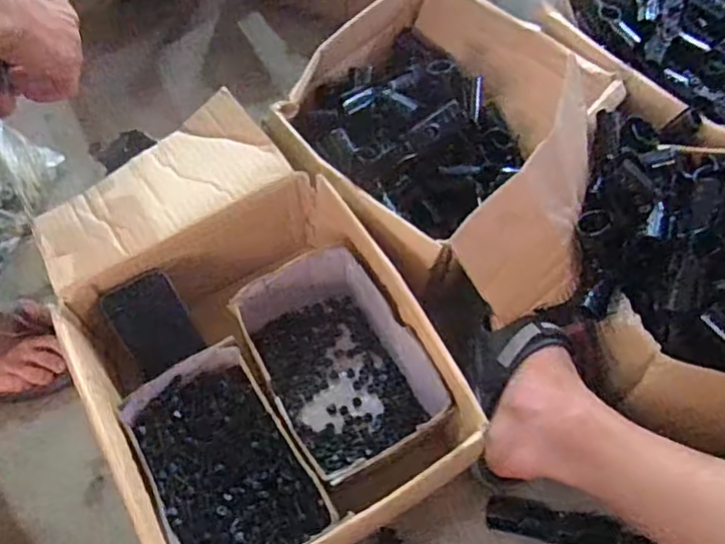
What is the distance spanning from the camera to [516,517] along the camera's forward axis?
0.621 metres

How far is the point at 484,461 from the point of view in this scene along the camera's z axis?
0.606m

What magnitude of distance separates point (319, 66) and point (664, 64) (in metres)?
0.423

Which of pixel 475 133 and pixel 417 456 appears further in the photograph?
pixel 475 133

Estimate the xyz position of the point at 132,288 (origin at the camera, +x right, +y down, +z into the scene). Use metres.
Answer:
(-0.230, 0.016, 0.612)

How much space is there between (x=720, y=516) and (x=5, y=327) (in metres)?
0.691

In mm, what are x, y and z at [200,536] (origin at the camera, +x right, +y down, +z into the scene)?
(-143, 234, 532)

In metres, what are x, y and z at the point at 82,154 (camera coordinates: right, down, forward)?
(-0.367, -0.153, 0.809)

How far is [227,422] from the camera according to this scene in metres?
0.586

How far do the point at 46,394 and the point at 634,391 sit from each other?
61.1 centimetres

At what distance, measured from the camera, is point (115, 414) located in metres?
0.553

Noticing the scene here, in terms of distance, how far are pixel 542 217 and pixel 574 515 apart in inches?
11.83

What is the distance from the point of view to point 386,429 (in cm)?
64.4

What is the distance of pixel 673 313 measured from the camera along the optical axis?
58.3 cm

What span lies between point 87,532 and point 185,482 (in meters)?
0.139

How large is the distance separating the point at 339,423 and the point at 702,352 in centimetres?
35.4

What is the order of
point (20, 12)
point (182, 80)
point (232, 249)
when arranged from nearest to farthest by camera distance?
point (20, 12) < point (232, 249) < point (182, 80)

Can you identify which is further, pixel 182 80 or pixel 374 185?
pixel 182 80

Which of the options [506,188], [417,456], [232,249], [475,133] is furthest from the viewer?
[475,133]

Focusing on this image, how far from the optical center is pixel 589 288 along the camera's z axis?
63.1 centimetres

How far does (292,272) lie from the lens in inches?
25.10

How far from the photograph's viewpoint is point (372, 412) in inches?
25.97

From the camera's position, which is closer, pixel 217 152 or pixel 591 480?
pixel 591 480
